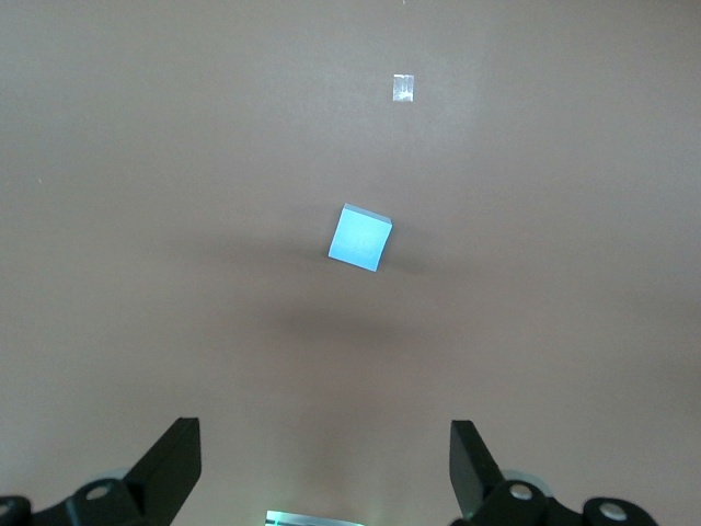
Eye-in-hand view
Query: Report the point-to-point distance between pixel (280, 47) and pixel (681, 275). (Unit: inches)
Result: around 23.3in
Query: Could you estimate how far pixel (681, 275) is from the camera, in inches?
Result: around 22.1in
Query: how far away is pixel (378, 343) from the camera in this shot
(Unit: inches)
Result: around 23.4in
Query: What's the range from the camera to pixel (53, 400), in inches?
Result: around 24.8in
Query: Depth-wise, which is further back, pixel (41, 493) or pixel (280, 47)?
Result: pixel (41, 493)
